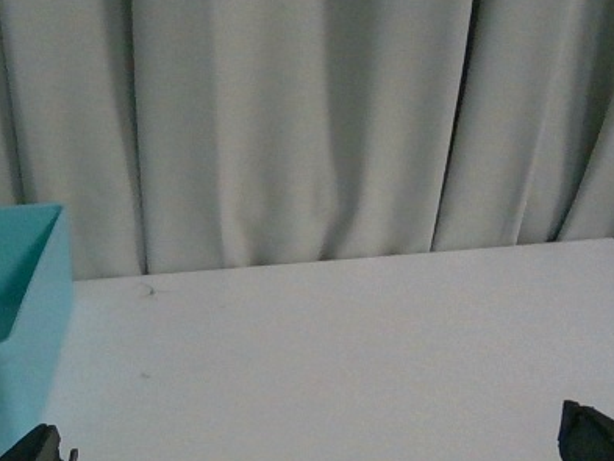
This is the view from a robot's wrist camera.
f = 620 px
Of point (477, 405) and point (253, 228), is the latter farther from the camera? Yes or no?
yes
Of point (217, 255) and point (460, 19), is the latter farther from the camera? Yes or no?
no
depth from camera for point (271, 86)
The camera is 23.8 inches from point (271, 86).
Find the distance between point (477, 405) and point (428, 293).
The distance is about 6.7 inches.
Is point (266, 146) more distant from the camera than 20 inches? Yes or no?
yes
